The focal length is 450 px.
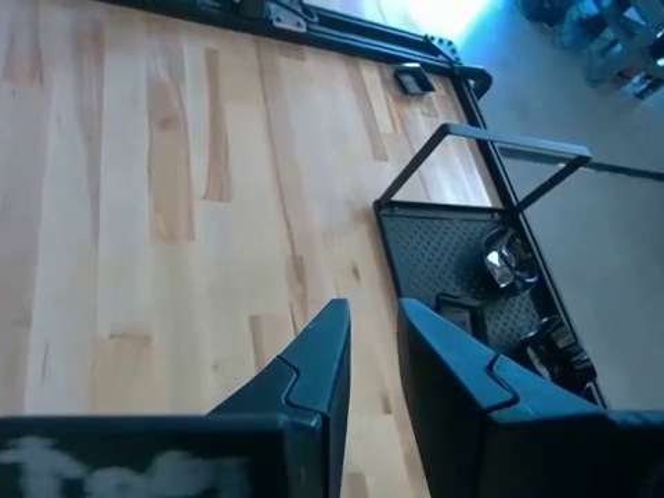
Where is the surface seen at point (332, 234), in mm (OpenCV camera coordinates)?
(1, -17, 522)

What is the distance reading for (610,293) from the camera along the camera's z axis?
2.07 meters

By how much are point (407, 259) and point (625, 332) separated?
6.319ft

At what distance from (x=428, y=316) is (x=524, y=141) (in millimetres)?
460

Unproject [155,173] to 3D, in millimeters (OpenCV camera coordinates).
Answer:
(-182, -78, 470)

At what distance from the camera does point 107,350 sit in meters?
0.38

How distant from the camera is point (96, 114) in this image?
475 mm

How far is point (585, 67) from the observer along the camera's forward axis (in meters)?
3.20

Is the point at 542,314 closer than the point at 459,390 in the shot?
No

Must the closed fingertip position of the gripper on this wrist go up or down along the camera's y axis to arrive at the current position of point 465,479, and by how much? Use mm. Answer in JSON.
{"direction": "down", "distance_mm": 17}

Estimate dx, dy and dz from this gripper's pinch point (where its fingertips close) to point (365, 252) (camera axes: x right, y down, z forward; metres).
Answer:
(0.027, -0.014, 0.419)

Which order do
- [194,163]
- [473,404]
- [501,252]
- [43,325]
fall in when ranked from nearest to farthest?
[473,404]
[43,325]
[194,163]
[501,252]

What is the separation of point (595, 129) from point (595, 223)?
847 mm

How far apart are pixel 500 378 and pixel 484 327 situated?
49.4cm

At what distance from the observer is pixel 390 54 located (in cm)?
71.6

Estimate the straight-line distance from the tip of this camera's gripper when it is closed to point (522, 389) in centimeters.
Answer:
4.7

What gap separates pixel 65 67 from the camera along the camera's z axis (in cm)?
48.7

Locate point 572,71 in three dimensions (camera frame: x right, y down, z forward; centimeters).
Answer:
(166.6, -123.4, 306.5)

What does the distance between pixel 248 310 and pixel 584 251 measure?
2.15 metres

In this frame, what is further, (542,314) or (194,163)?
(542,314)

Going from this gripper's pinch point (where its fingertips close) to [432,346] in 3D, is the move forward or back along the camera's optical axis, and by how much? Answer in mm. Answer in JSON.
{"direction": "back", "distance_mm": 29}

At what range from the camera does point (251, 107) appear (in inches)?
22.24

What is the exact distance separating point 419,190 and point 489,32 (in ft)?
9.01

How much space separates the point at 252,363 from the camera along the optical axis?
0.42 meters

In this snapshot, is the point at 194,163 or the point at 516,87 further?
the point at 516,87

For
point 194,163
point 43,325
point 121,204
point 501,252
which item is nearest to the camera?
point 43,325

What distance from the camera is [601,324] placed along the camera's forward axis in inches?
76.50
